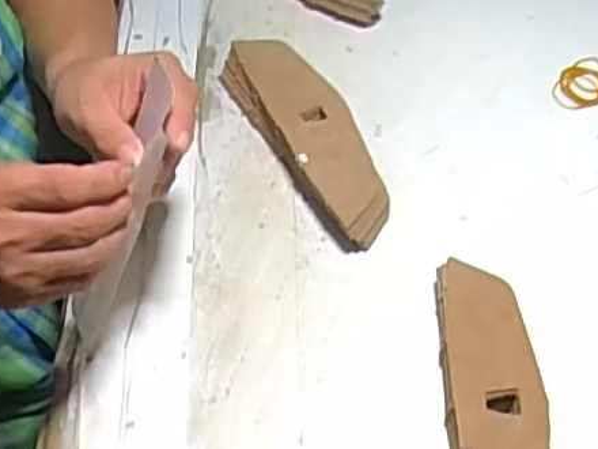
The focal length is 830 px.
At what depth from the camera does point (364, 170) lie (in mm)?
631

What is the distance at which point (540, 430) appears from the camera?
0.520 metres

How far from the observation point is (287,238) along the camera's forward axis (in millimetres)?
639

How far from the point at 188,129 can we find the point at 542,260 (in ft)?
1.029

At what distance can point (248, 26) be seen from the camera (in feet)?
2.569

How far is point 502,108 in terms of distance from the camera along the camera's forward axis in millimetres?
719

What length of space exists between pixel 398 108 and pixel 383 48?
3.16 inches

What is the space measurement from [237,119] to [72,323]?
228 mm

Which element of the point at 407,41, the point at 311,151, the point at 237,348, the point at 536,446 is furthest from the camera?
the point at 407,41

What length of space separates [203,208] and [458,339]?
0.749 feet

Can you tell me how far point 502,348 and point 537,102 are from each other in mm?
268

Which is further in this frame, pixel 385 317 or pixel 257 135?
pixel 257 135

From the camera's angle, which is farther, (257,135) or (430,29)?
(430,29)

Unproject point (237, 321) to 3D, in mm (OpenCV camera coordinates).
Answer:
(-45, 70, 599)

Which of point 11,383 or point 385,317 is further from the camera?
point 11,383

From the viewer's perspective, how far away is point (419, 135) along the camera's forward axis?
69.8cm

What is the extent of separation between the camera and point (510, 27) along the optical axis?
78.3 centimetres

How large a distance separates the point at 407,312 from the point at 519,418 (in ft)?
0.393

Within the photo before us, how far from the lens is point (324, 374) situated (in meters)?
0.578

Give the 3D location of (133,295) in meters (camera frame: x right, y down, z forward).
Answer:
(-0.122, 0.053, 0.612)

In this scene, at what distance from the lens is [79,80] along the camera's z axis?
1.689ft

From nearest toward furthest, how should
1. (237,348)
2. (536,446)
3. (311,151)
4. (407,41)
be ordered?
(536,446), (237,348), (311,151), (407,41)

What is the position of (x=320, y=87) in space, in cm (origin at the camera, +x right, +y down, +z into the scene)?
(1.7, -11.2, 67.9)
